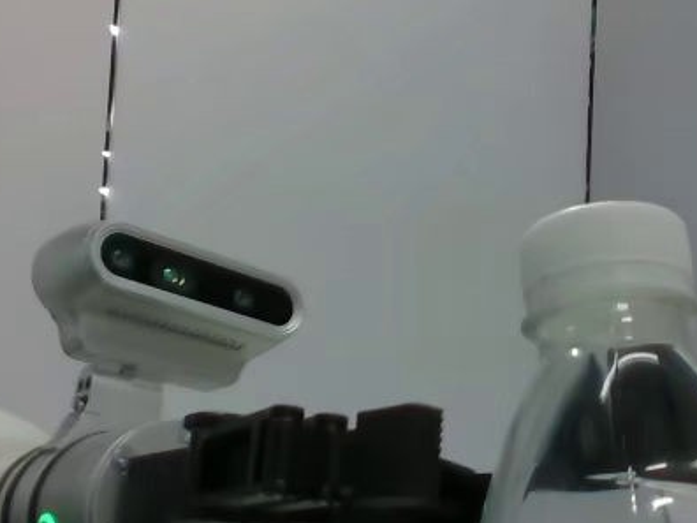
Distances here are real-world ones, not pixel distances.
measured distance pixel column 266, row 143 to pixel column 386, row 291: 15.0 centimeters
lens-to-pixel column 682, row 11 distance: 80.1 centimeters
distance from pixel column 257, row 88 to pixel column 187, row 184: 9.5 centimeters
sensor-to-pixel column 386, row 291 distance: 85.3 centimeters
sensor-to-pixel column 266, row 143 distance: 84.1 centimeters
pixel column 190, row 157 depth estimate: 82.4 centimeters
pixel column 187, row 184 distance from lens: 82.0 centimeters
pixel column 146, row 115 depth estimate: 81.9 centimeters
